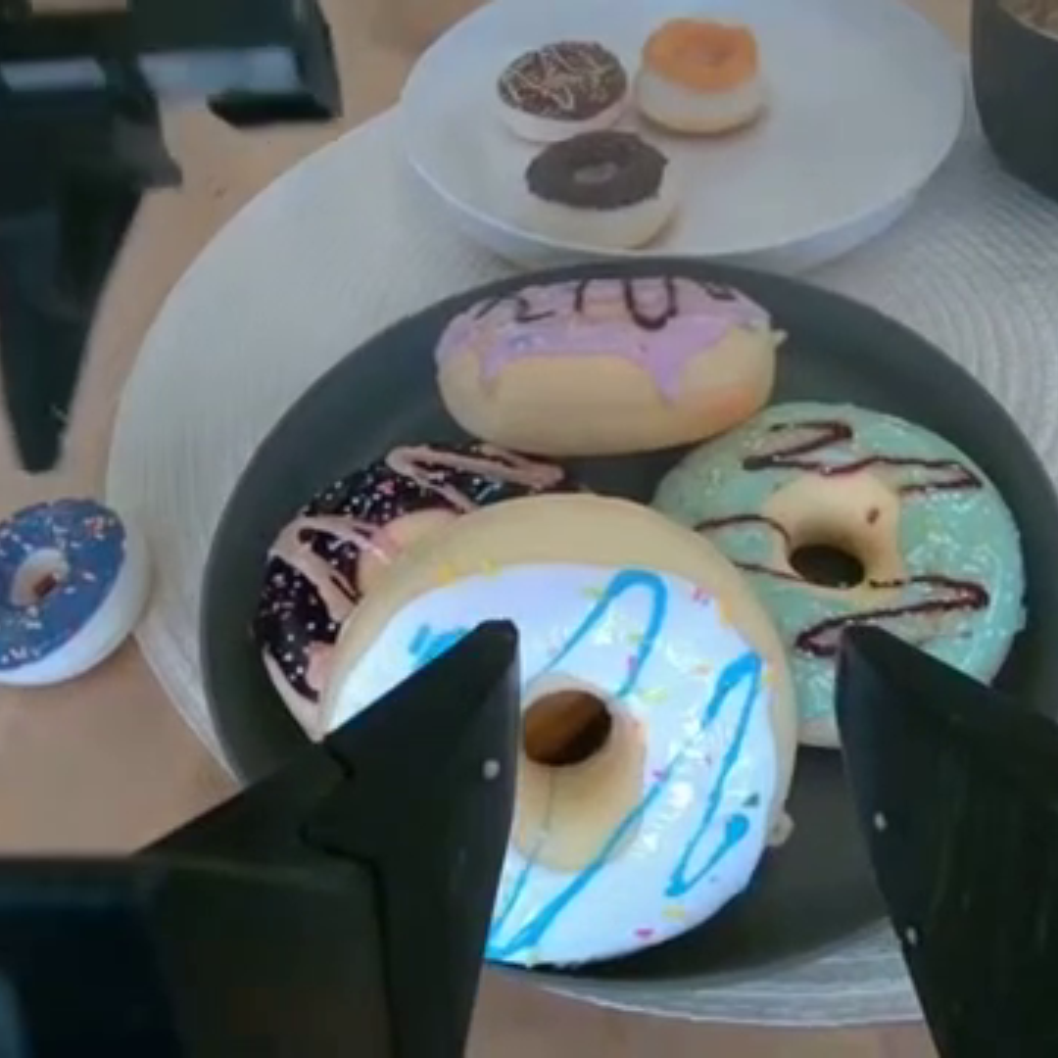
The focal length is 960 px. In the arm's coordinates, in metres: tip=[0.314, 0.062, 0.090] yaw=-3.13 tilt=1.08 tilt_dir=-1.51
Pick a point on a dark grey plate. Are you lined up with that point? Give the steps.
Dark grey plate: at (248, 530)
Where the gripper would land if lowered straight down: (689, 865)
Offset right in the picture ~ -0.101 m
Offset up in the picture ~ 0.090 m
Picture right, in the arm's axes = (cos(yaw), sin(yaw)) = (cos(-3.13), sin(-3.13)) = (-1.000, -0.012)
Picture up, in the arm's axes = (-sin(yaw), cos(yaw)) = (0.012, -1.000)
Move = offset right * picture right + offset up * picture up = -0.101 * (-1.000, -0.012) + 0.090 * (0.012, -1.000) = (0.102, -0.089) m
New position = tip + move = (0.314, 0.062) + (0.102, -0.089) = (0.416, -0.027) m
Length of the move = sqrt(0.102**2 + (-0.089)**2) = 0.135 m
Lined up (within 0.02 m)? 0.135 >= 0.02, so no
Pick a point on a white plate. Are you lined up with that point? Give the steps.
White plate: at (862, 133)
Where the gripper would land if lowered straight down: (689, 865)
Offset right in the picture ~ 0.075 m
Offset up in the picture ~ 0.263 m
Picture right, in the arm's axes = (cos(yaw), sin(yaw)) = (cos(-3.13), sin(-3.13)) = (-1.000, -0.012)
Picture up, in the arm's axes = (-sin(yaw), cos(yaw)) = (0.012, -1.000)
Move = offset right * picture right + offset up * picture up = 0.075 * (-1.000, -0.012) + 0.263 * (0.012, -1.000) = (-0.072, -0.264) m
New position = tip + move = (0.314, 0.062) + (-0.072, -0.264) = (0.242, -0.202) m
Length of the move = sqrt((-0.072)**2 + (-0.264)**2) = 0.274 m
Lined up (within 0.02 m)? 0.274 >= 0.02, so no
